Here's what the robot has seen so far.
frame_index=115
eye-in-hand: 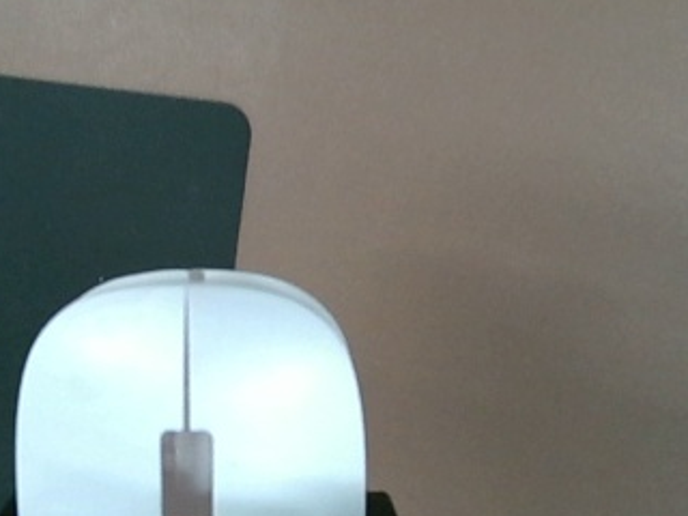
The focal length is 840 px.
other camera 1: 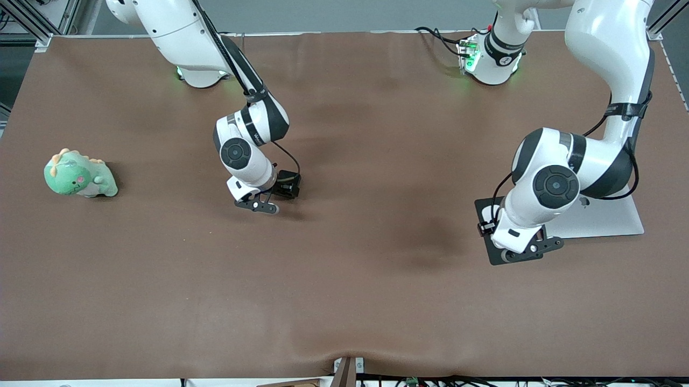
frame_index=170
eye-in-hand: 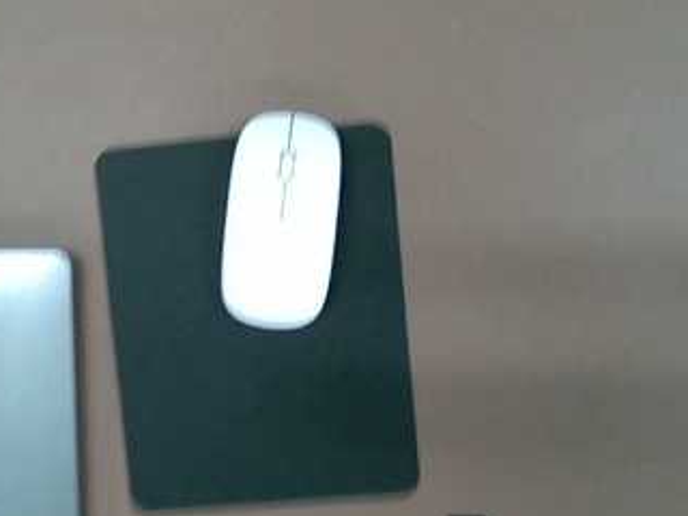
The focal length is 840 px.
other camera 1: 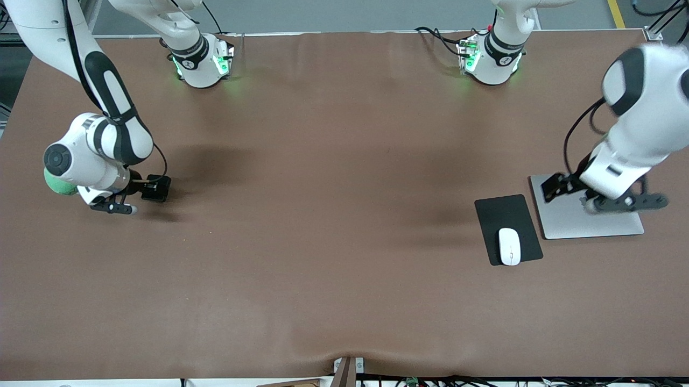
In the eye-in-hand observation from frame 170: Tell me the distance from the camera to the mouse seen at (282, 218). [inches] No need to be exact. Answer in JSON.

{"value_in": 17}

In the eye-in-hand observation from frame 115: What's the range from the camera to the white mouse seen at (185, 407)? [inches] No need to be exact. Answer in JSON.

{"value_in": 5}

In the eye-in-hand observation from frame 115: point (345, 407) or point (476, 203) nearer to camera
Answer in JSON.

{"value": "point (345, 407)"}

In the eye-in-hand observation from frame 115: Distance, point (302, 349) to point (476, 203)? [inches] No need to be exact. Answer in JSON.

{"value_in": 7}

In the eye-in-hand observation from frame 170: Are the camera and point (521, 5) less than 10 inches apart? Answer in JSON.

{"value": false}

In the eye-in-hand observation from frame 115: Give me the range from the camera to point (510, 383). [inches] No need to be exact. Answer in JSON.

{"value_in": 12}

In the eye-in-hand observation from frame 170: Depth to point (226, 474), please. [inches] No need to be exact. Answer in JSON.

{"value_in": 18}

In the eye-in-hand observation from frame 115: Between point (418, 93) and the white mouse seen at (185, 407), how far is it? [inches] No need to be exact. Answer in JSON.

{"value_in": 8}

